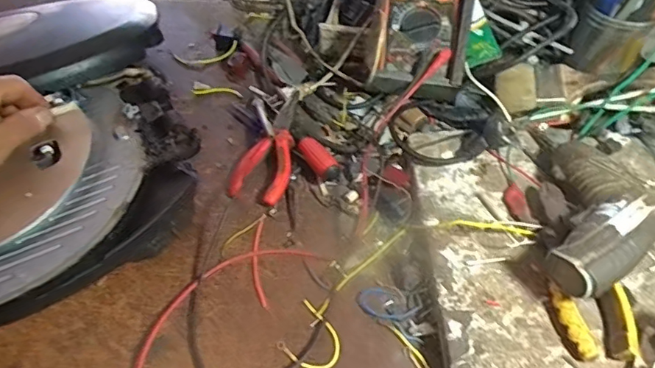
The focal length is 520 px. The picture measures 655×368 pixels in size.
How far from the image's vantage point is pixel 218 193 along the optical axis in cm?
52.4

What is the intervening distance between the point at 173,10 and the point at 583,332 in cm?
66.8

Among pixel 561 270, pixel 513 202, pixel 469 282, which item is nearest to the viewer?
pixel 561 270

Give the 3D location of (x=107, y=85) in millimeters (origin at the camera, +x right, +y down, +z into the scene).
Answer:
(-225, -101, 527)

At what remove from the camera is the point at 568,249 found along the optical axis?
1.248 feet

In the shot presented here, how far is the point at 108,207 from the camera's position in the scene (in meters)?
0.421

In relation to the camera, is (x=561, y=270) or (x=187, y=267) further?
(x=187, y=267)

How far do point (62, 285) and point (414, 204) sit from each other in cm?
30.6

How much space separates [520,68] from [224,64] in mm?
357

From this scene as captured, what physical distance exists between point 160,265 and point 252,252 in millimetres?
83

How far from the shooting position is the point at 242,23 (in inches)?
28.22

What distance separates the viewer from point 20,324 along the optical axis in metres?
0.423

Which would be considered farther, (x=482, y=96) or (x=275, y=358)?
(x=482, y=96)

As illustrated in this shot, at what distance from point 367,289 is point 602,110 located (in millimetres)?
311

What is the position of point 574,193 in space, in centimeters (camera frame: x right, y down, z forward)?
(21.9, 0.9, 45.7)

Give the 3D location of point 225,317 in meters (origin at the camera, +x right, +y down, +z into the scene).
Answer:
(-0.086, 0.113, 0.436)

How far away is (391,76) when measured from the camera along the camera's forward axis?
570 mm

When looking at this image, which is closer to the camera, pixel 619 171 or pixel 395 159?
pixel 619 171

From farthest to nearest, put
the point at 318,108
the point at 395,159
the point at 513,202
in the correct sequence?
the point at 318,108 > the point at 395,159 > the point at 513,202

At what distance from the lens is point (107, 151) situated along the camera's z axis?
18.31 inches

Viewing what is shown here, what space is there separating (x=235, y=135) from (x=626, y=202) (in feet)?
1.273

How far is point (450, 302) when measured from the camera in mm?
413

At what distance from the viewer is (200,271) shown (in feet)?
1.498
